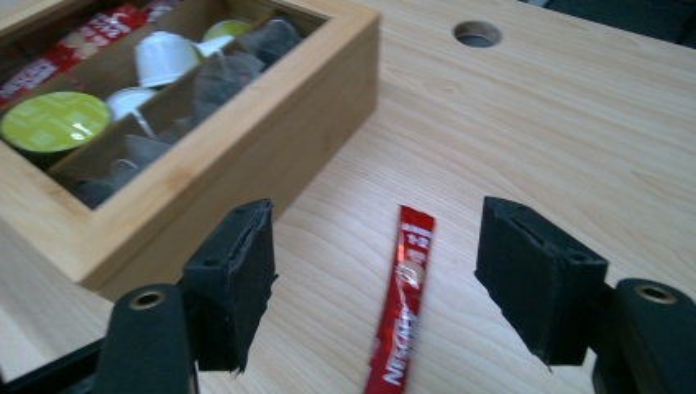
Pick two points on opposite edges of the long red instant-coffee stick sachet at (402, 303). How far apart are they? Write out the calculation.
Real size ≈ 2.0 cm
Opposite edges: (385, 300), (419, 306)
Size in pixels = √((419 − 385)² + (306 − 300)²) = 35 px
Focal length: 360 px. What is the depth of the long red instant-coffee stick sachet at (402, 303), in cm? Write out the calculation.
Distance = focal length × real size ÷ size in pixels = 360 × 2.0 ÷ 35 = 20.6 cm
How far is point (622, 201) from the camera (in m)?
0.252
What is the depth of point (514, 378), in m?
0.193
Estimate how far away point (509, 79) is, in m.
0.328
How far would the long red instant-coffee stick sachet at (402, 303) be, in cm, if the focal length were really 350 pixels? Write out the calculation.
Distance = focal length × real size ÷ size in pixels = 350 × 2.0 ÷ 35 = 20.0 cm
